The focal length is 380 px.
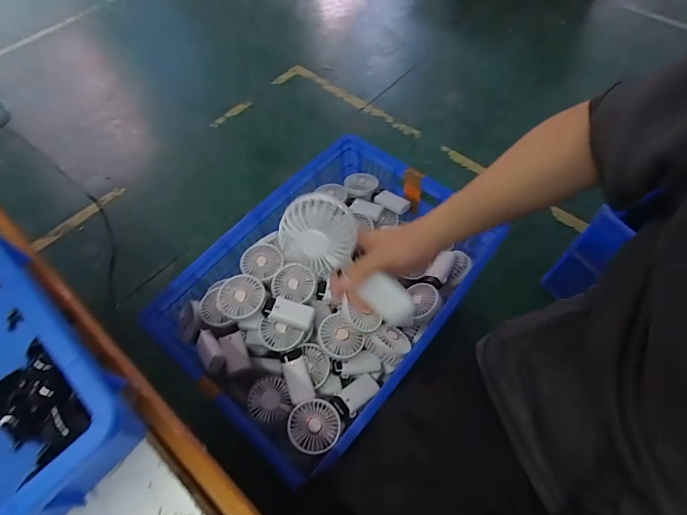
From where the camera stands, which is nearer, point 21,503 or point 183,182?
point 21,503

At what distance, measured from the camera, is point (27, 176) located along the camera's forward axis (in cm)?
162.5

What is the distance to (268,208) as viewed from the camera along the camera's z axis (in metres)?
0.919

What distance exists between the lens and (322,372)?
2.439 ft

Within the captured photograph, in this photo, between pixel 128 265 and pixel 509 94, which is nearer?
pixel 128 265

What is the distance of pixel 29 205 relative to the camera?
5.232 ft

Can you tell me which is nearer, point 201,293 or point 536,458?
point 536,458

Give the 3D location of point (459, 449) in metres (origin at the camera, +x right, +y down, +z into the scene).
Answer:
(0.138, 0.228, 0.448)

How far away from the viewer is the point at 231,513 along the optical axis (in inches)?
11.12

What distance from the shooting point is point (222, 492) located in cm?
29.4

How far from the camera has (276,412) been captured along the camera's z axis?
0.690 meters

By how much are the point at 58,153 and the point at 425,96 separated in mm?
1693

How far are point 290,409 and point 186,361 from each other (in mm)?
220

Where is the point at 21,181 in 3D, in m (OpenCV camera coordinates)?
(-1.378, -0.327, 1.617)

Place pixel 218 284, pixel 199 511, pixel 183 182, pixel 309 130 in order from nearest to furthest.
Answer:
pixel 199 511, pixel 218 284, pixel 183 182, pixel 309 130

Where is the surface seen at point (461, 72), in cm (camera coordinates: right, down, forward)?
(53.3, -83.9, 171.1)

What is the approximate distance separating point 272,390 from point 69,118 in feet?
5.895

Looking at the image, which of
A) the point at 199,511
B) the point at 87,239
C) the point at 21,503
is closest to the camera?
the point at 21,503

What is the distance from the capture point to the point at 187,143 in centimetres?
168.9

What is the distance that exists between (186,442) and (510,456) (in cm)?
33.4

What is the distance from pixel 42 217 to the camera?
5.220ft

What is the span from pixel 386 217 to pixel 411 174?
0.405 ft

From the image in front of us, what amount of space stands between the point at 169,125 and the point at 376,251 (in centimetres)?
163.5
